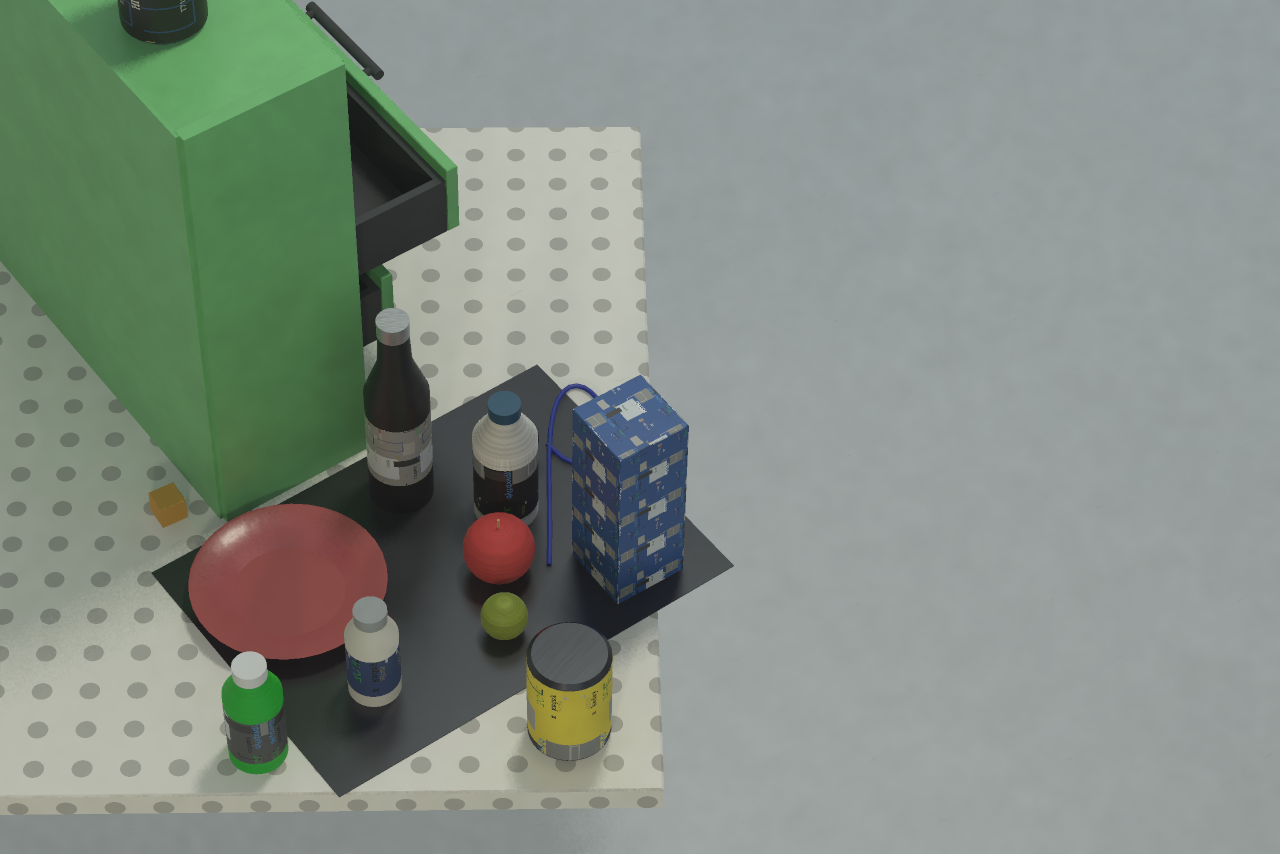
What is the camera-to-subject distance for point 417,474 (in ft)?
10.32

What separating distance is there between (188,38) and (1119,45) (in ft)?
7.27

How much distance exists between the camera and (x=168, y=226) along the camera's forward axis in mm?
2921

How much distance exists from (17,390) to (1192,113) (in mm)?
2030

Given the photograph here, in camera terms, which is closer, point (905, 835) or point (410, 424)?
point (410, 424)

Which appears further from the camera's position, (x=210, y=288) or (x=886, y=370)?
(x=886, y=370)

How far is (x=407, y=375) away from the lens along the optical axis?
3062 millimetres

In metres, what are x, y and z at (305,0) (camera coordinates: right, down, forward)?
(-0.472, -0.602, 4.855)

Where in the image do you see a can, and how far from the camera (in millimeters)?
(569,691), 2922 millimeters

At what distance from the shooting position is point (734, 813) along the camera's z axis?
3.96m

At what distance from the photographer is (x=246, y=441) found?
10.211 ft

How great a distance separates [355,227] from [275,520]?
1.010ft

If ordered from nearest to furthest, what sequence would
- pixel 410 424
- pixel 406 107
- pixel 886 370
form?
pixel 410 424 → pixel 886 370 → pixel 406 107

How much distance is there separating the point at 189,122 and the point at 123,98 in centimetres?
8.2

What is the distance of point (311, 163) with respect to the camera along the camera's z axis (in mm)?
2921

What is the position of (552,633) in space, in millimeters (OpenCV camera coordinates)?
(-75, 177, 2956)

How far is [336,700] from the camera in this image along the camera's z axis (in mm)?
3040

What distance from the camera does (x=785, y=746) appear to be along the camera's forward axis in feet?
13.19
